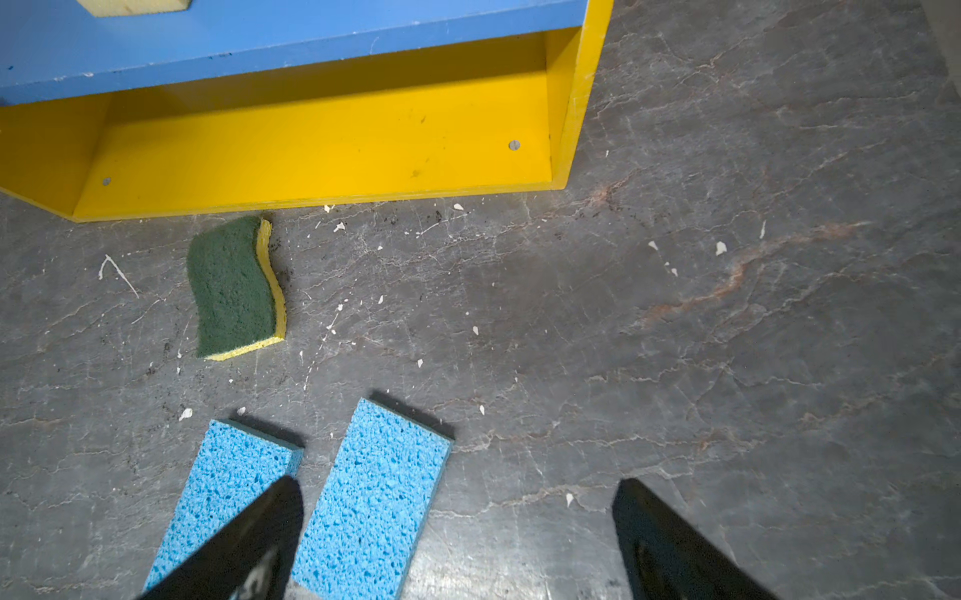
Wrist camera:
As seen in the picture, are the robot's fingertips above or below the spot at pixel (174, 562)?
Above

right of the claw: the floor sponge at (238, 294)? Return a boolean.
False

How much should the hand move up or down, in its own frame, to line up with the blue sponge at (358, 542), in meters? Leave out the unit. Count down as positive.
0.153

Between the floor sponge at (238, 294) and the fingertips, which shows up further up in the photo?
The floor sponge at (238, 294)

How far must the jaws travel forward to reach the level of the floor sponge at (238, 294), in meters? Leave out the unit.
0.191

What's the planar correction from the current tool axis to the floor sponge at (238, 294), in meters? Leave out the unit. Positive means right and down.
(-0.191, 0.034)

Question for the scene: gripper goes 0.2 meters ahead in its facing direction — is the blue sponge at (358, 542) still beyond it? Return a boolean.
False

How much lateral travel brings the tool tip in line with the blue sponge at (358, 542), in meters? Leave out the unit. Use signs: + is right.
-0.073

